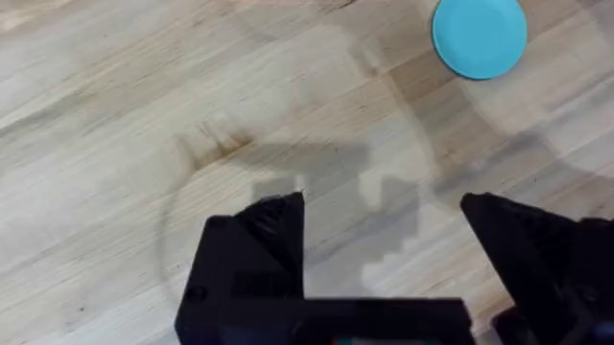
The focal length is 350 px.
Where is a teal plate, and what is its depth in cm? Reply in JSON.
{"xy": [478, 25], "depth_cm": 41.3}
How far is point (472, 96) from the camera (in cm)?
41.6
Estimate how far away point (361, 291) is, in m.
0.402
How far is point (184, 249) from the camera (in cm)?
38.8
